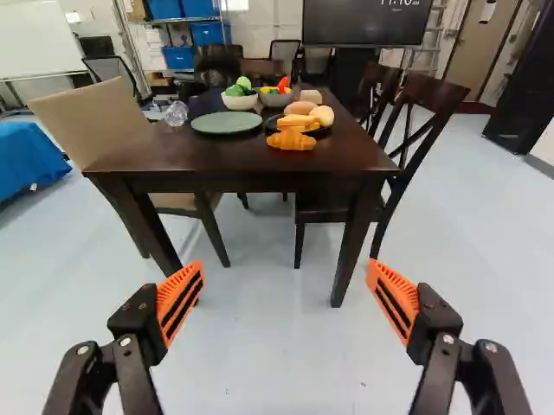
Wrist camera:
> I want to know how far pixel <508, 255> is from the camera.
117.5 cm
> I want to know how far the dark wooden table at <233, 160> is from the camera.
53.2 cm
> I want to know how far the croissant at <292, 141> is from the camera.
56.5 cm
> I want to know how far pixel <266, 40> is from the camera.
333.1 cm
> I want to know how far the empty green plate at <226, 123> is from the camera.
74.2 cm
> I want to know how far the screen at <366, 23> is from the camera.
286.7 cm
